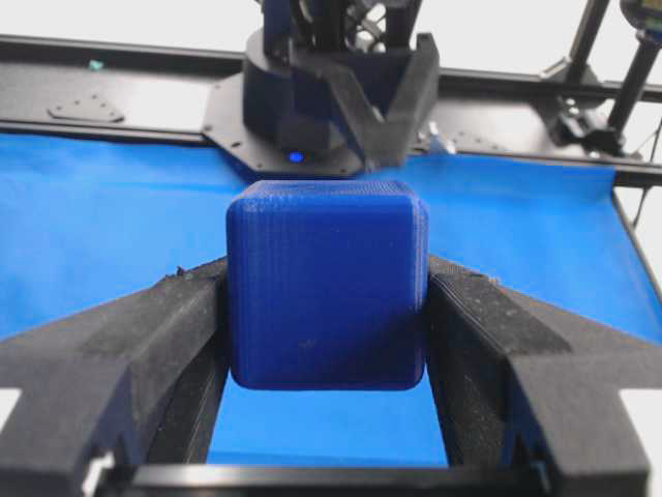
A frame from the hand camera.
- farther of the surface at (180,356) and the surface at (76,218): surface at (76,218)
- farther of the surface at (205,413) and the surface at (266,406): surface at (266,406)
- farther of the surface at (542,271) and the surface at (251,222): surface at (542,271)
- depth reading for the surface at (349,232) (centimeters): 13
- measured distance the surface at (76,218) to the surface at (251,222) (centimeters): 49
